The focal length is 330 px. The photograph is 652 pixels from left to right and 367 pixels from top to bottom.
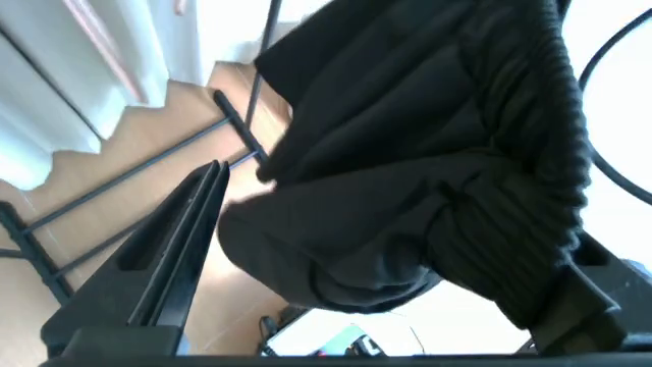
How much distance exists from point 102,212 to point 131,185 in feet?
0.41

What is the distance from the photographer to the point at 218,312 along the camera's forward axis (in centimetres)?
109.6

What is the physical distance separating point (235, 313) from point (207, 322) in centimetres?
9.3

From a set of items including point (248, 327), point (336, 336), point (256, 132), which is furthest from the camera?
point (256, 132)

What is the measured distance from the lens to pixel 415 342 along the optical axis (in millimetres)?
1026

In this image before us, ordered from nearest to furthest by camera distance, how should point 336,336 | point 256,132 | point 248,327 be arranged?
point 336,336
point 248,327
point 256,132

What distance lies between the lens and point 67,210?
1.04 m

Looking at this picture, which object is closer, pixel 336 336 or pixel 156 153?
pixel 336 336

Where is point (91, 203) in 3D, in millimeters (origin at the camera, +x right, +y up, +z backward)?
(-754, -68, -1068)

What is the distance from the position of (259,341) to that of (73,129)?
2.814 feet

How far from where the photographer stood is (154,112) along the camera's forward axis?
1.20 m

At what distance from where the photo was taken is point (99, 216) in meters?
1.06

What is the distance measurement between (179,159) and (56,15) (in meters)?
0.57

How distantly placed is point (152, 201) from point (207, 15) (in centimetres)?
62.0

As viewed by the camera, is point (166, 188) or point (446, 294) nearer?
point (166, 188)

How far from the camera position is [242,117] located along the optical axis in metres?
1.30

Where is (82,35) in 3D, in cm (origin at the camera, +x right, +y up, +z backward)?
(-56.2, 34.2, -76.6)

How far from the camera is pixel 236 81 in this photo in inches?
52.63

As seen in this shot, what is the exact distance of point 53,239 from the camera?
39.88 inches

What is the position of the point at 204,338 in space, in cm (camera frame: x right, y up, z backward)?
(-38.4, -50.4, -106.1)

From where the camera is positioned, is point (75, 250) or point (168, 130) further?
point (168, 130)

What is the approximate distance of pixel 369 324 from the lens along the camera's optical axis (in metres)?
0.98

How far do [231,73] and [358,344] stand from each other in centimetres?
108.8
